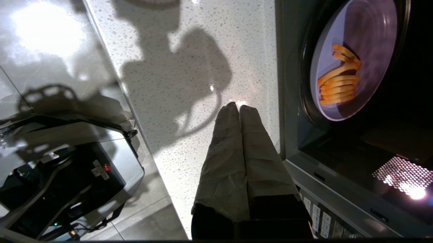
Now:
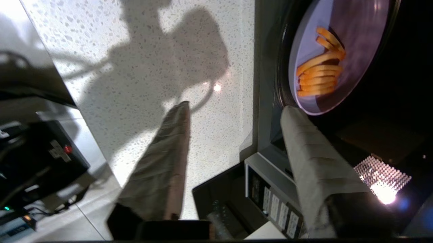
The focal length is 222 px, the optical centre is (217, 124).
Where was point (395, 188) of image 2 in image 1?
[424, 185]
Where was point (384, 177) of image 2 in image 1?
[412, 175]
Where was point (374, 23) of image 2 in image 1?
[385, 35]
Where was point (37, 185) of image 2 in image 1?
[80, 202]
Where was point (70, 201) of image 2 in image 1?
[107, 218]
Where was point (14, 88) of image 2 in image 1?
[65, 115]
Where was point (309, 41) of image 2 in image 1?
[326, 56]
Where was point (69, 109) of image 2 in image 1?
[109, 131]
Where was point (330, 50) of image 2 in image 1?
[346, 62]
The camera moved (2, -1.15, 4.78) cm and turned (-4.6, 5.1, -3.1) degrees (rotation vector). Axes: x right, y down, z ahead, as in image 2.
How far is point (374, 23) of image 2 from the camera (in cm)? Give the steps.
Match in image 1: (385, 35)
Lens distortion: small
Corrected for the turn = (385, 35) rotated by (4.6, -5.1, 3.1) degrees = (365, 28)
Parallax in x = 365 − 374 = -9 px, too small to triangulate
Depth by eye ≈ 32.3 cm
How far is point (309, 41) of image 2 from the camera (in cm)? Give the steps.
Match in image 1: (326, 56)
Lens distortion: small
Corrected for the turn = (326, 56) rotated by (4.6, -5.1, 3.1) degrees = (309, 45)
Parallax in y = 45 − 41 = 4 px, too small to triangulate
Depth by eye ≈ 28.3 cm
